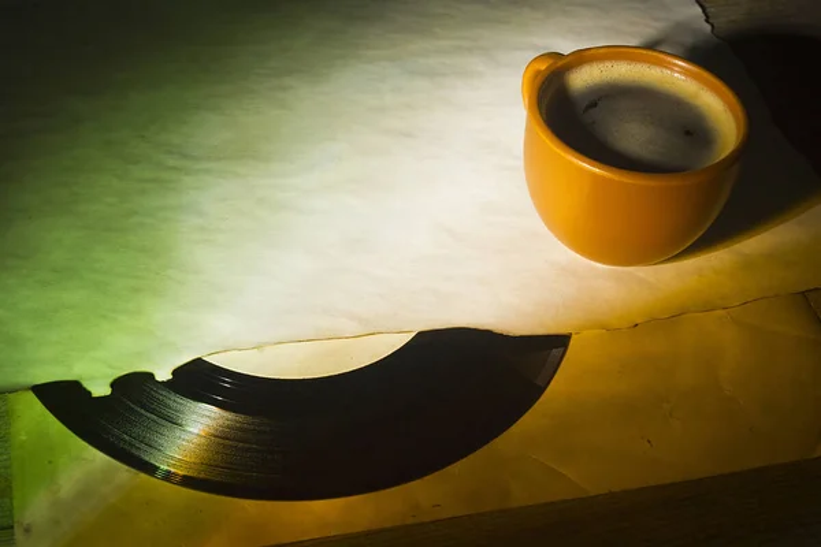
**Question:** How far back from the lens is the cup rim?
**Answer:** approx. 581 mm

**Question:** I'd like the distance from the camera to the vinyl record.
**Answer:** approx. 536 mm

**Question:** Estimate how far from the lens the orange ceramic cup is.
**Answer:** approx. 525 mm

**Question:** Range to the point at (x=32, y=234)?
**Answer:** approx. 609 mm

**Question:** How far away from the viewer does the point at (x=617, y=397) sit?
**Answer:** approx. 549 mm

